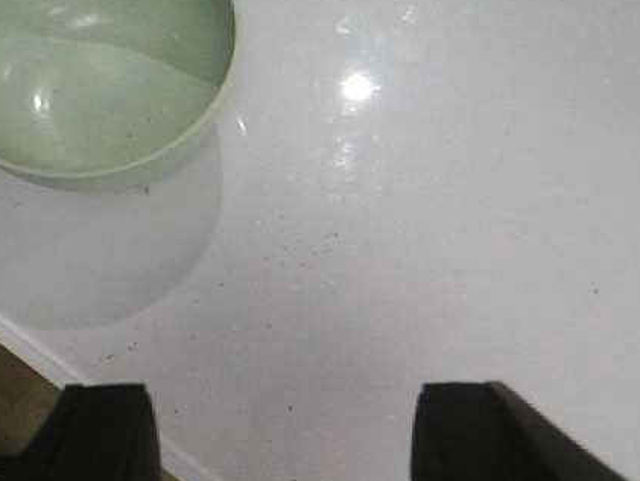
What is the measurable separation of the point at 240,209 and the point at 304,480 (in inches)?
4.85

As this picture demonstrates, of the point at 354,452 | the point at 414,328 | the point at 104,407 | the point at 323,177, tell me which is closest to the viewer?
the point at 104,407

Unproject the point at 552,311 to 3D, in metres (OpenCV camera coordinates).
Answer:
(0.103, 0.031, 0.342)

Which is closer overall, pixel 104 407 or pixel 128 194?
pixel 104 407

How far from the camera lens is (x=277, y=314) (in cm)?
33.1

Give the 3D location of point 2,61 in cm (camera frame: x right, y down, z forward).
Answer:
(-14.6, -8.2, 33.7)

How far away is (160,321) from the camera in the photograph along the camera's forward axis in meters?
0.326

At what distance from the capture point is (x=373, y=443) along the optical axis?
31.6 cm

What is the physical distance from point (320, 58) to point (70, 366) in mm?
192

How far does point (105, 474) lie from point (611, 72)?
1.195 ft

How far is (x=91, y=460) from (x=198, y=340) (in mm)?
236

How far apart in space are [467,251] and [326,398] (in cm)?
9.4

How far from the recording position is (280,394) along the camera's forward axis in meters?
0.320

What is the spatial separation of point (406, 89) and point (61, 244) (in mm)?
183

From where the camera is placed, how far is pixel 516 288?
34.5cm

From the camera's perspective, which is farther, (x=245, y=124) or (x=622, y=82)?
(x=622, y=82)

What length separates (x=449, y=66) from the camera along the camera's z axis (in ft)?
1.260

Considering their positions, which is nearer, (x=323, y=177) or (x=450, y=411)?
(x=450, y=411)

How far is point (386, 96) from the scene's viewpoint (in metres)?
0.375

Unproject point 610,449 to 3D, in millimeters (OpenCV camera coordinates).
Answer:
(120, 87, 323)

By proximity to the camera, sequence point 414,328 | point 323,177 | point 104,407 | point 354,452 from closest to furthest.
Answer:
1. point 104,407
2. point 354,452
3. point 414,328
4. point 323,177

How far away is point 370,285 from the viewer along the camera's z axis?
340 mm

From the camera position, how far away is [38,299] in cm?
32.6
